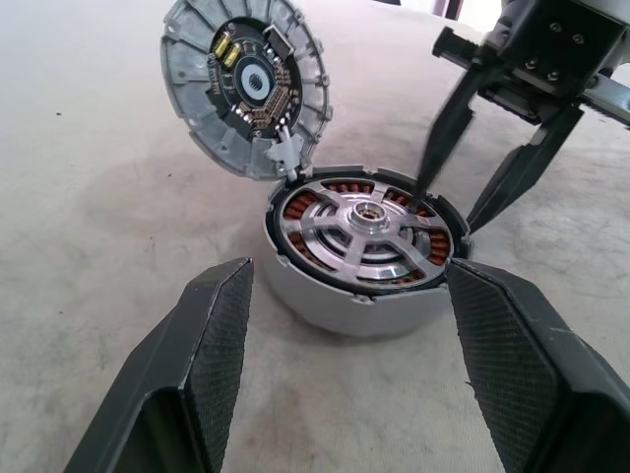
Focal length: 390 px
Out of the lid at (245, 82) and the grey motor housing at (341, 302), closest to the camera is the grey motor housing.
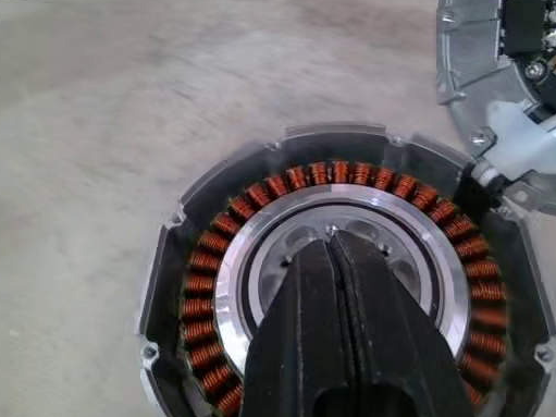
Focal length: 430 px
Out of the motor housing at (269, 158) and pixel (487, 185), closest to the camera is pixel (487, 185).
